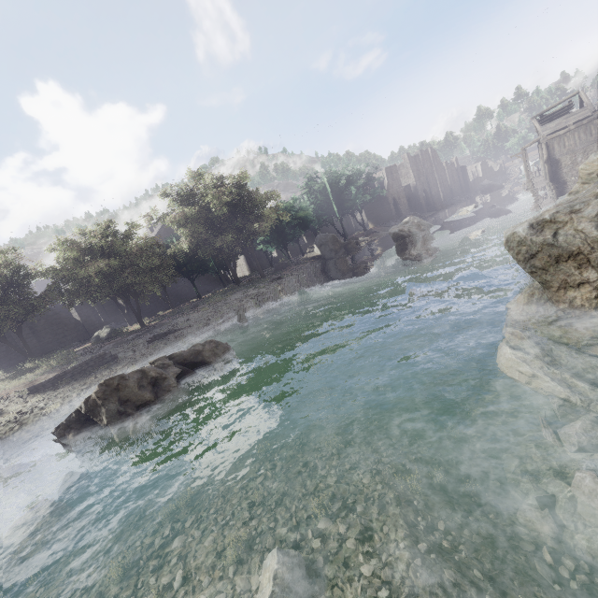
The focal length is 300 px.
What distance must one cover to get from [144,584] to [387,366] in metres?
7.44

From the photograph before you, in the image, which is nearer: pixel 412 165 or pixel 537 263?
pixel 537 263

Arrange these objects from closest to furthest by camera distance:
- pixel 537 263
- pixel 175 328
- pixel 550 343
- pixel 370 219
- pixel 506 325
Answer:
pixel 550 343
pixel 537 263
pixel 506 325
pixel 175 328
pixel 370 219

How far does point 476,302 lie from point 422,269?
10150mm

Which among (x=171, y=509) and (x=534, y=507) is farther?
(x=171, y=509)

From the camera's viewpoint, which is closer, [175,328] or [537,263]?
[537,263]

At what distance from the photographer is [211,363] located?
37.0 ft

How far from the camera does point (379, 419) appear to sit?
7.03 metres

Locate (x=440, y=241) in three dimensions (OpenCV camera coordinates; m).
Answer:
(13.46, -5.47, 28.44)

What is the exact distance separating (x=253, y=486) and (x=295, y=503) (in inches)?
43.9

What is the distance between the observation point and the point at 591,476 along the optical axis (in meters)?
4.27

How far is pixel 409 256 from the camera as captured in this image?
27.5 meters

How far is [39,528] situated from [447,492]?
8.75 m

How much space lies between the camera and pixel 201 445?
27.7ft

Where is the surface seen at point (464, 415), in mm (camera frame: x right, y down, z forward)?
(3696, 2593, 6664)

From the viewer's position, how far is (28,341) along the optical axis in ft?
90.7

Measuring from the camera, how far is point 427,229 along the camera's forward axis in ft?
107

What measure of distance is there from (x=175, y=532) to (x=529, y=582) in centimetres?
559

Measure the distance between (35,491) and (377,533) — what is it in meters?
10.4

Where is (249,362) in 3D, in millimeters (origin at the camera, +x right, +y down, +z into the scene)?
(-2056, 2643, 12531)

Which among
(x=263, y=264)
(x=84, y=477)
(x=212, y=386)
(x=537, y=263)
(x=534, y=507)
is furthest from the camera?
(x=263, y=264)

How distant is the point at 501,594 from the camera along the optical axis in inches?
138

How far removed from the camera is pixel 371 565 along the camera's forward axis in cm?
383
